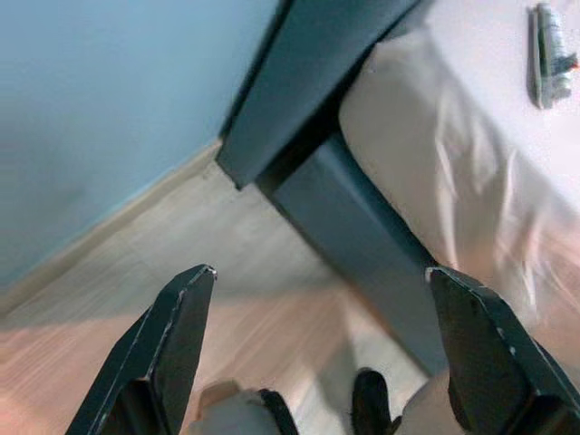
the surface at <459, 354> depth ... 90 mm
camera-to-surface at <448, 225> distance ... 429 mm
camera range to the surface at <183, 360> ... 84 mm
the surface at <278, 319> to the surface at <514, 297> depth separation ... 266 mm
camera depth of the surface at <528, 110> ... 358 mm
the surface at <256, 80> distance from lens ... 480 mm
